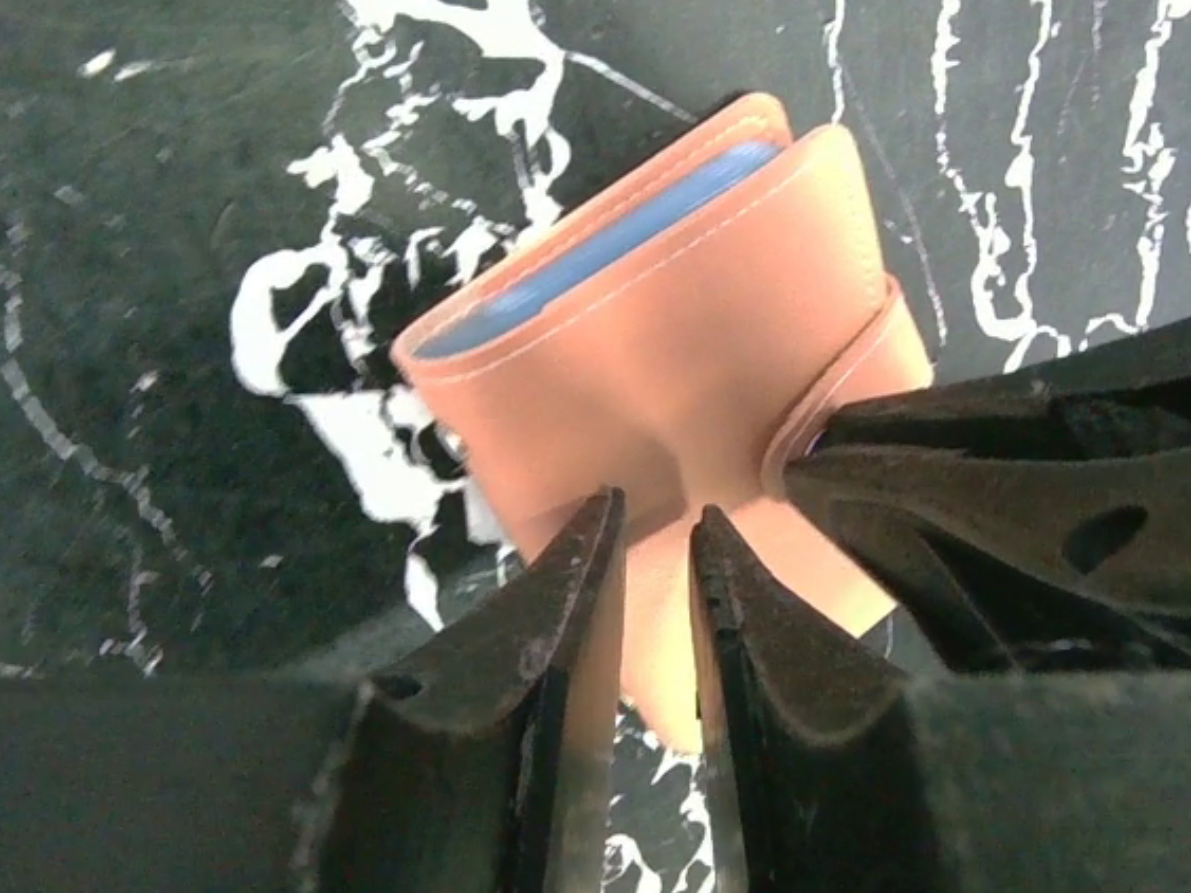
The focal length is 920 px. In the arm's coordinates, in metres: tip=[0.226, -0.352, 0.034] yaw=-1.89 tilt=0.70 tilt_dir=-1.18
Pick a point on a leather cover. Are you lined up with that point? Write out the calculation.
Leather cover: pixel (665, 384)
Where the gripper would land if lowered straight down: (641, 510)
Error right in the image ≈ 0.003 m
Error up in the image ≈ 0.022 m
Image right, in the arm's axes = (cos(yaw), sin(yaw)) = (cos(-1.89), sin(-1.89)) = (-0.314, -0.949)
Image up, in the arm's axes = (-sin(yaw), cos(yaw)) = (0.949, -0.314)
Move = error right × image right + error up × image up = 0.003 × (-0.314, -0.949) + 0.022 × (0.949, -0.314) = (0.020, -0.010) m
Goal = tip + move = (0.226, -0.352) + (0.020, -0.010) = (0.246, -0.362) m
Distance to move = √(0.020² + (-0.010)²) = 0.022 m
Lined up (within 0.02 m)? 0.022 ≥ 0.02, so no
